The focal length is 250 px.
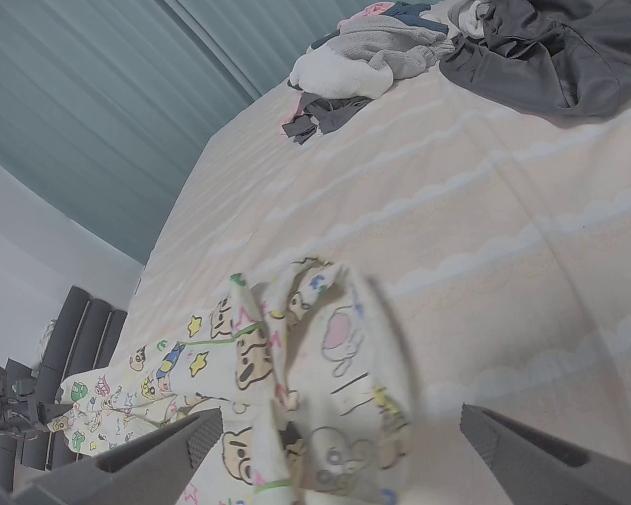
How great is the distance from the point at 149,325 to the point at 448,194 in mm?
475

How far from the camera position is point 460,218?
6.51 inches

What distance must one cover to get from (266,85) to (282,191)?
123.6cm

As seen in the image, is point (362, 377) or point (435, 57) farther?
point (435, 57)

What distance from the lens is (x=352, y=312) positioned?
0.566 ft

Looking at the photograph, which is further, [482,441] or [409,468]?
[409,468]

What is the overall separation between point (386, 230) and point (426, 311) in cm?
7.9

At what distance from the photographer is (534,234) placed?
0.126 m

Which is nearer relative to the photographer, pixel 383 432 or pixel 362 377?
pixel 383 432

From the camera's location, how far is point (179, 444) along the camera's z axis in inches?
2.26

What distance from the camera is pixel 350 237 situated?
0.715ft

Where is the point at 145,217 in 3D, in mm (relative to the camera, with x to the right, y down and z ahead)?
(-1274, -287, 1729)

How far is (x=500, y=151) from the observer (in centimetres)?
17.7

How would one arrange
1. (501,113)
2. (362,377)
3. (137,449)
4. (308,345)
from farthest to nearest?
(501,113)
(308,345)
(362,377)
(137,449)

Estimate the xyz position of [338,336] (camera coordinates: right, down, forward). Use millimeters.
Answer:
(15, 57, 168)

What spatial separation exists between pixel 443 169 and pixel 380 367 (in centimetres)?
17.2

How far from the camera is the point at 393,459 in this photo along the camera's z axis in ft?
0.333

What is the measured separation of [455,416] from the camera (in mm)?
99

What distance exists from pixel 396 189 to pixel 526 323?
0.154m

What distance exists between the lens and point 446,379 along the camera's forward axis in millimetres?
112

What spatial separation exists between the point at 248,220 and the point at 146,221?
1856 millimetres

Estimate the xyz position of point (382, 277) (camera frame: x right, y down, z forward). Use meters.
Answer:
(0.047, 0.017, 0.175)

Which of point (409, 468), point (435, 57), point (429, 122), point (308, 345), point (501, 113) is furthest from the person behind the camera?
point (435, 57)
